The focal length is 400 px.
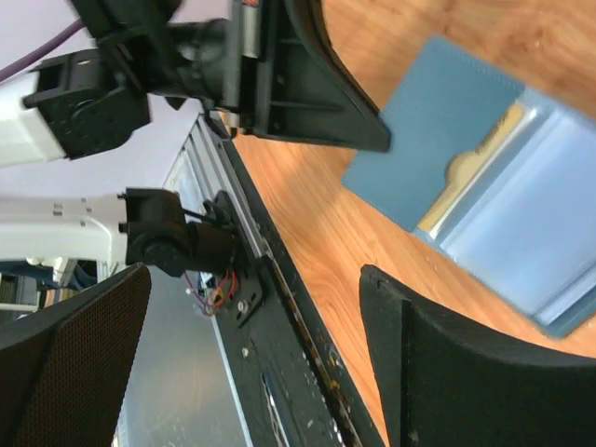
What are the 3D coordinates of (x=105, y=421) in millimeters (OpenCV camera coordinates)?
(-53, 55, 107)

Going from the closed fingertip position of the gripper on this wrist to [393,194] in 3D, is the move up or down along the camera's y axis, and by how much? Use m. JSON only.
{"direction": "up", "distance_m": 0.037}

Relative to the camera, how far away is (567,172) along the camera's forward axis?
0.216 metres

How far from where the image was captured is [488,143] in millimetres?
229

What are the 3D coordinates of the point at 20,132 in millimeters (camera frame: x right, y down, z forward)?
(-211, -69, 286)

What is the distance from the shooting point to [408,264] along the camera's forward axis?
0.325 metres

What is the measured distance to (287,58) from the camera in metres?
0.256

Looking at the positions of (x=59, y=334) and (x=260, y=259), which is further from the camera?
(x=260, y=259)

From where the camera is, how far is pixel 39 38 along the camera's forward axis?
54.0cm

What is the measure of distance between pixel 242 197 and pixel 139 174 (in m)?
0.312

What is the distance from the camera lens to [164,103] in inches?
27.07

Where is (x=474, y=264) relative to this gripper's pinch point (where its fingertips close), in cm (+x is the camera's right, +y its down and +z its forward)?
(12.2, 0.6, 10.0)

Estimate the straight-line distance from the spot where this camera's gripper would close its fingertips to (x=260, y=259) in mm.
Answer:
325

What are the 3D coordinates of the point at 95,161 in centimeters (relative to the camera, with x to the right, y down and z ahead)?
(-36.5, -11.2, 69.4)

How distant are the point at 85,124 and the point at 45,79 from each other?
0.159 feet

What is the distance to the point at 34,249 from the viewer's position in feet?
1.238

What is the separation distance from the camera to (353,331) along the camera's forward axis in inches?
13.89

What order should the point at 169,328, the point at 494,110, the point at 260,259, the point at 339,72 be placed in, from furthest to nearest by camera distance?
the point at 169,328 → the point at 260,259 → the point at 339,72 → the point at 494,110

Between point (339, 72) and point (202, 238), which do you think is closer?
point (339, 72)

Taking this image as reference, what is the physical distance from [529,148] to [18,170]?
2.412 feet

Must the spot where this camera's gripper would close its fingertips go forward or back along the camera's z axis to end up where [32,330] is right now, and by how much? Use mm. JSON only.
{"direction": "back", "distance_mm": 68}

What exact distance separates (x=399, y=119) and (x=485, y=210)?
0.240 feet

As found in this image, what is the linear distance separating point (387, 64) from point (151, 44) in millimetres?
219

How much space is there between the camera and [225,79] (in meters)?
0.255

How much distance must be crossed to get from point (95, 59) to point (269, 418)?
0.367 metres

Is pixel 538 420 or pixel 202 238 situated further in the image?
pixel 202 238

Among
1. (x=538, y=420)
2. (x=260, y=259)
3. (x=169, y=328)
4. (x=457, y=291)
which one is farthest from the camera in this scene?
(x=169, y=328)
